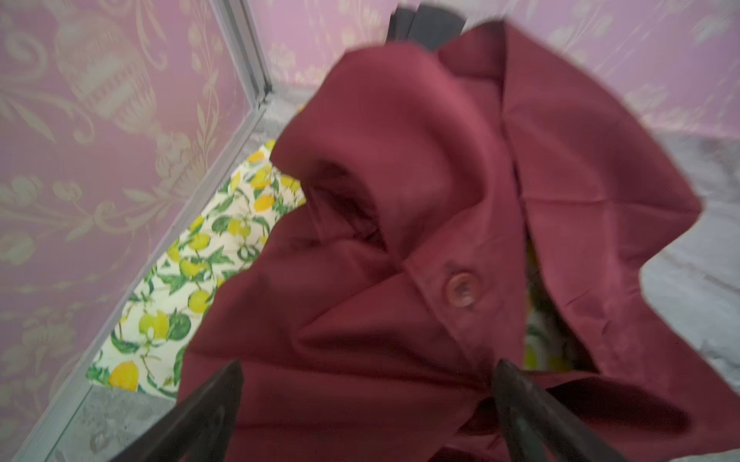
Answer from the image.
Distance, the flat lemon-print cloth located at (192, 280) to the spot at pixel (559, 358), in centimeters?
29.6 centimeters
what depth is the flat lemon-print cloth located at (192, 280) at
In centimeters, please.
22.2 centimeters
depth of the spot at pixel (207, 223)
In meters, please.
0.255 meters
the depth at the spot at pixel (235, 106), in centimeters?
43.5 centimeters
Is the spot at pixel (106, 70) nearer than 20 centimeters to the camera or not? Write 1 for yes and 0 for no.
0
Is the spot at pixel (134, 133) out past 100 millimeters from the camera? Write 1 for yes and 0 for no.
1
